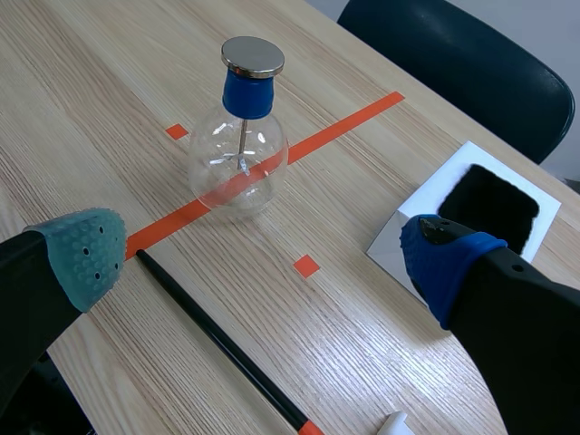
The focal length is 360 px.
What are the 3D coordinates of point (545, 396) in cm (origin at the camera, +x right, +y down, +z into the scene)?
(4.8, 3.5, 6.8)

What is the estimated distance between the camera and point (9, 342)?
0.076 m

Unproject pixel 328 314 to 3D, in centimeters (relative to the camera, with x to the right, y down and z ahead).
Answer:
(3.0, 9.0, 32.3)

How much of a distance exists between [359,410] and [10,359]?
0.872 feet

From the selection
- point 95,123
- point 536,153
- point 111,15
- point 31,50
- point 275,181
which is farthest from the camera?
point 536,153

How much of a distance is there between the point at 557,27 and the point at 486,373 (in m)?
1.191

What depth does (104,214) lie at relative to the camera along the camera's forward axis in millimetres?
105

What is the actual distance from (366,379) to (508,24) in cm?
106.6

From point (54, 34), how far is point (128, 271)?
366mm

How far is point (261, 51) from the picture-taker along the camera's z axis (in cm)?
26.2

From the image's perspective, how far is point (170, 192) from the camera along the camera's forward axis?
0.361m

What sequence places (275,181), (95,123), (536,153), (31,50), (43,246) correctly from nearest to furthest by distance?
(43,246) < (275,181) < (95,123) < (31,50) < (536,153)

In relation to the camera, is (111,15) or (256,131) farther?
(111,15)

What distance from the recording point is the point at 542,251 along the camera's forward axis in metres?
0.422

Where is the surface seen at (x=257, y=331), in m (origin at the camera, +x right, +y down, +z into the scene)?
(-0.032, 0.098, 0.301)

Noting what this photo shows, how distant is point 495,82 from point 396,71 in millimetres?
160

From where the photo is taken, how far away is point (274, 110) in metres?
0.464

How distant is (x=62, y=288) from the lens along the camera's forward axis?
0.295ft

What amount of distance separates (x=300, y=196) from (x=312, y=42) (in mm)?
322

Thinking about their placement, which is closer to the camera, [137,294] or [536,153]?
[137,294]

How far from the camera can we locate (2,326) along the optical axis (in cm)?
7.5

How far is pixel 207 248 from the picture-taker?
1.098ft

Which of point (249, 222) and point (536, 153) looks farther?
point (536, 153)
